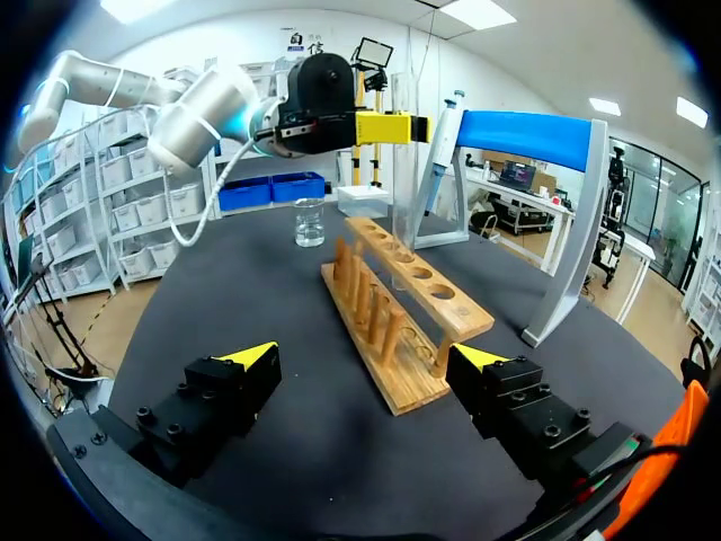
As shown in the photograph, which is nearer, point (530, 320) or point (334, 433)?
point (334, 433)

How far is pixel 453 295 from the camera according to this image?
0.169 metres

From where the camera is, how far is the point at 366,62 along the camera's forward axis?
129.1 cm

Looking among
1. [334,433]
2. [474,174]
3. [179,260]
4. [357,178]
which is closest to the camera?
[334,433]

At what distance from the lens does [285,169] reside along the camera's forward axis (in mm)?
2137

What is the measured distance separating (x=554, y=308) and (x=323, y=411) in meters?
0.255

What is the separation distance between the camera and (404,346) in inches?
8.49

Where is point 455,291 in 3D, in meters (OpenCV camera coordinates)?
(0.069, 0.022, 0.172)

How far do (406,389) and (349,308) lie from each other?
0.118m

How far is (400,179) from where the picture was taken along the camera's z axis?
0.600 feet

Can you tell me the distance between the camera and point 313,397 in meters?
0.177

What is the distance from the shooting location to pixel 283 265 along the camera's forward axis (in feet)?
1.260

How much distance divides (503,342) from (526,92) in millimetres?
4817

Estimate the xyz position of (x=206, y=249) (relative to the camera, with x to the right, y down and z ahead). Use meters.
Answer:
(-0.347, -0.029, 0.438)

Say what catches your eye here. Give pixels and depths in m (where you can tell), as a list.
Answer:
- glass beaker (310, 223)
- pipette (441, 141): 0.330 m

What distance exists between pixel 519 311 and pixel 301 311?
29.4cm

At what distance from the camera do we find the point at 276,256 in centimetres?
41.2

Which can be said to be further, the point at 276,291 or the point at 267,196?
the point at 267,196
